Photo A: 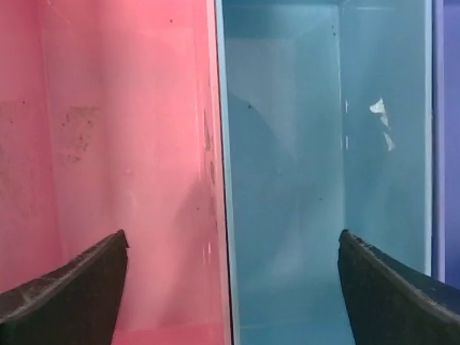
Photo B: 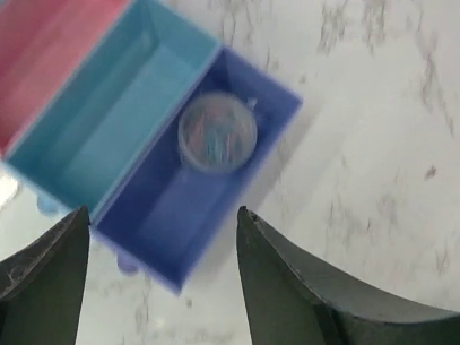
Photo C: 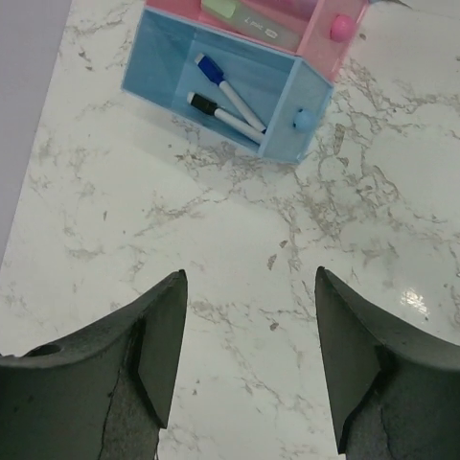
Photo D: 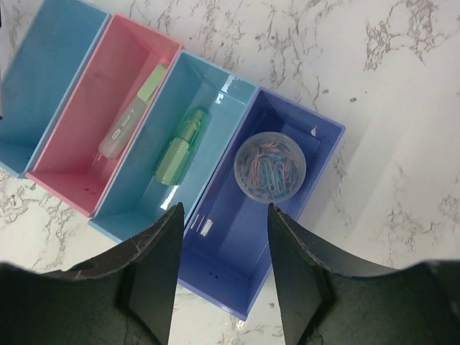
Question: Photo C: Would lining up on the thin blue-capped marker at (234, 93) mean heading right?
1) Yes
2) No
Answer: 2

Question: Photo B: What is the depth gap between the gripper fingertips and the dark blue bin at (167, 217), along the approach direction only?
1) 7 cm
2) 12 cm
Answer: 2

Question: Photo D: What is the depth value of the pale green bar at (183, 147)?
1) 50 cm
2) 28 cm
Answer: 2

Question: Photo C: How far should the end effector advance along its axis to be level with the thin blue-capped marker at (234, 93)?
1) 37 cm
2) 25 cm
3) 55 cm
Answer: 2

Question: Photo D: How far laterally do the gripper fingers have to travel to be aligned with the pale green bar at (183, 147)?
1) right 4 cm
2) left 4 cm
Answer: 2

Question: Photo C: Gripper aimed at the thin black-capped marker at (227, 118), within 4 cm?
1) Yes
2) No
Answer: 2

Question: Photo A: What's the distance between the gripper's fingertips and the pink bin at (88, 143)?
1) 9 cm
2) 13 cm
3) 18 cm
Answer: 1

